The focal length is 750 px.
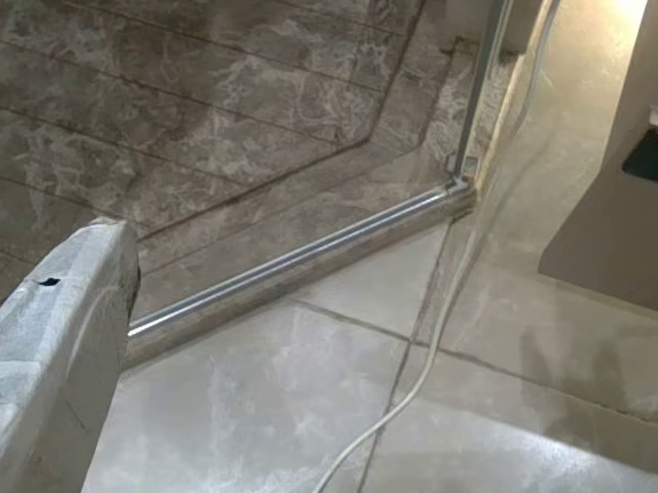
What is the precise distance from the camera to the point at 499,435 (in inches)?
26.86

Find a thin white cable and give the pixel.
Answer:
(377, 420)

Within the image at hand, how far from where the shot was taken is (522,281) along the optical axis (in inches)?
28.64

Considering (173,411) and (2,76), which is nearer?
(173,411)

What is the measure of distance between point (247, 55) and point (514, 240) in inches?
13.46

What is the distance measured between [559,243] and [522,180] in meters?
0.283

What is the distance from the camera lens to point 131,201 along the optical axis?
0.748 m

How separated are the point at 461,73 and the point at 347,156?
0.504ft

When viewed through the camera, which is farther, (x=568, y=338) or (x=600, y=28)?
(x=600, y=28)

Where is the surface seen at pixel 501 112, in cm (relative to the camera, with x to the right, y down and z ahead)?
(18.1, -14.0, 77.9)

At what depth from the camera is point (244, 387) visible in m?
0.701

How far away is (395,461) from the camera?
26.67 inches

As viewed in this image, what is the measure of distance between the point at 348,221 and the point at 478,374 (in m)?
0.194

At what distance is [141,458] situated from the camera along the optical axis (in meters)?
0.679

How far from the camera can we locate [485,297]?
72.3cm

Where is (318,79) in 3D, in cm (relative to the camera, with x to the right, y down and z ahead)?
(-1.0, -17.6, 79.5)

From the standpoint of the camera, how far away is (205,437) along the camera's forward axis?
686mm
